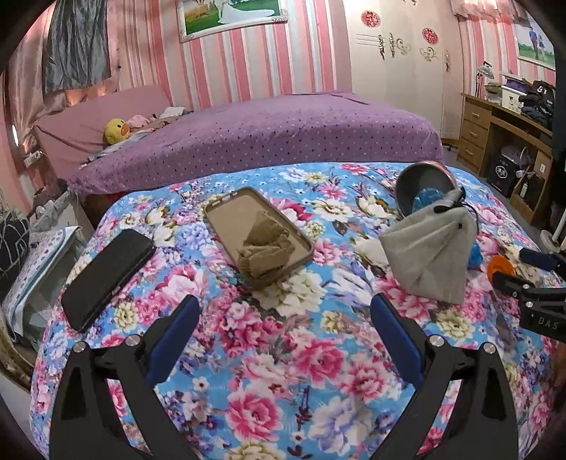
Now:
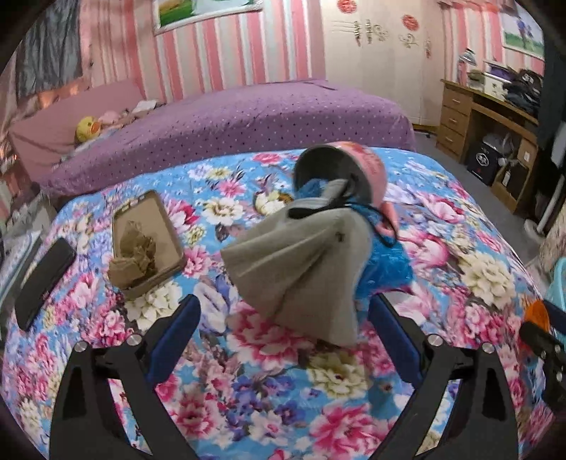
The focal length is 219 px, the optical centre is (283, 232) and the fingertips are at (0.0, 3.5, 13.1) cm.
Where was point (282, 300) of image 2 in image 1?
[422, 273]
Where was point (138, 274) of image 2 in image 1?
[284, 262]
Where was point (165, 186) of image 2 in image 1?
[258, 185]
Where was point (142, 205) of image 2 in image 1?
[235, 201]
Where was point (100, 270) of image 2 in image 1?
[203, 262]
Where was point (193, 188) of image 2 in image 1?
[294, 189]
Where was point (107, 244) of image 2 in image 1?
[203, 237]
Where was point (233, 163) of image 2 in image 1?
[324, 169]
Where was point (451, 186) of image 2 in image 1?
[490, 197]
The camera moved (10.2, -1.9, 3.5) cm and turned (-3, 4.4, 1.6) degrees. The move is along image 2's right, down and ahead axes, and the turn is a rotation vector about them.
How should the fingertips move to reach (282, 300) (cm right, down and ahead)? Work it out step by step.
Same point in image 1: (422, 273)
Lens distortion: too large to triangulate
Depth by eye ≈ 12.1 cm
Right of the camera ≈ 0.0 cm
Down from the camera ≈ 3.9 cm
From the fingertips = (right, down, depth) − fingertips = (0.0, 3.9, 12.1) − (0.0, 3.5, 13.1) = (0.0, 0.4, -1.0) cm
If I closed now, would that point be between the fingertips? yes
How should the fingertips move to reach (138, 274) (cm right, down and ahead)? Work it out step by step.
Same point in image 1: (284, 262)
Lens distortion: too large to triangulate
Depth by eye ≈ 14.3 cm
Right of the camera ≈ -11.5 cm
Down from the camera ≈ 3.3 cm
From the fingertips = (right, down, depth) − fingertips = (-11.5, 3.3, 14.3) − (0.0, 3.5, 13.1) = (-11.5, -0.2, 1.2) cm
If I closed now, would that point be between the fingertips? no
